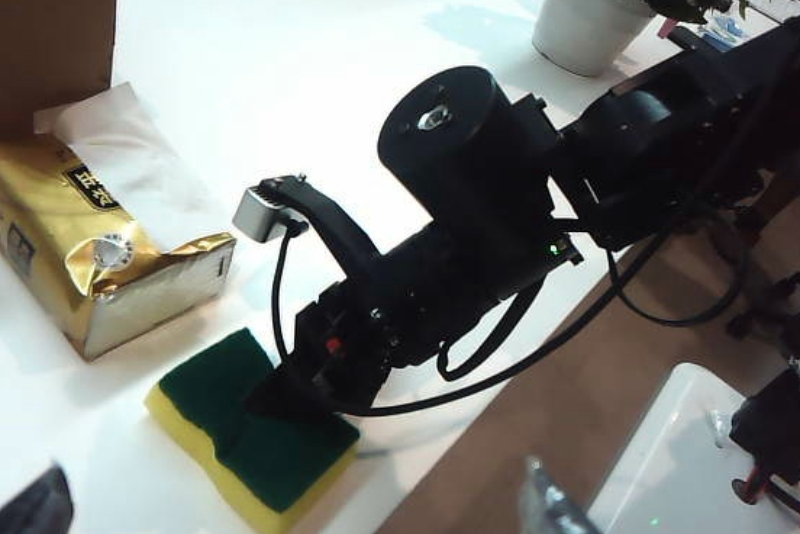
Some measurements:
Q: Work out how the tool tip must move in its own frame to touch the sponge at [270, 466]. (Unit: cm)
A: 3.8 cm left; 19.4 cm down; 17.4 cm forward
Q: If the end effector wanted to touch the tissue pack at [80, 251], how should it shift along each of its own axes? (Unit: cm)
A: 14.6 cm left; 10.8 cm down; 24.6 cm forward
